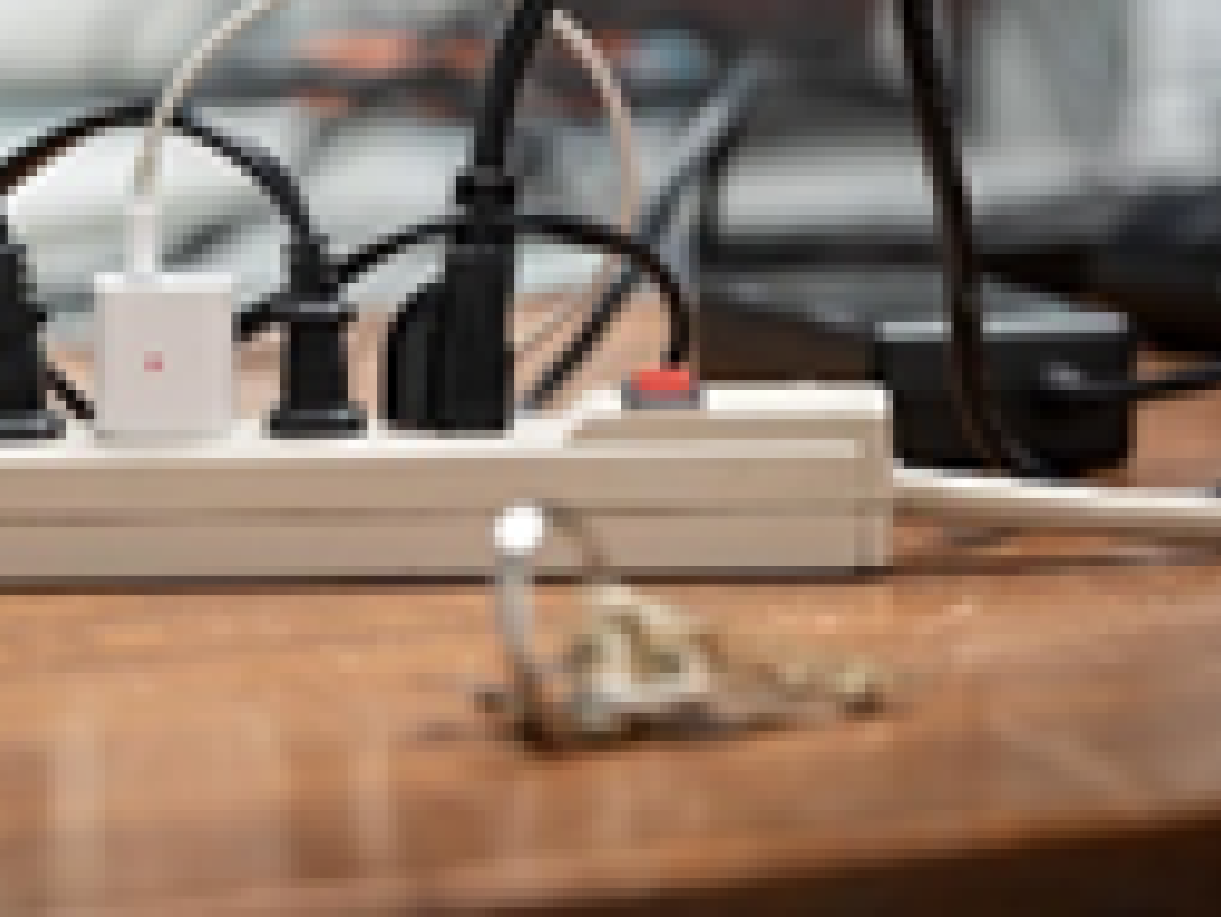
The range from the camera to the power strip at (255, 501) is 96.0 centimetres.
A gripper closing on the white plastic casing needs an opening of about 3.0 centimetres.
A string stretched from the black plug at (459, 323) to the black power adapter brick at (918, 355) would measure 16.1 centimetres.
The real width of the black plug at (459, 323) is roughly 2.4 centimetres.
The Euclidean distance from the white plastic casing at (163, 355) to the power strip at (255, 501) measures 3.9 centimetres.
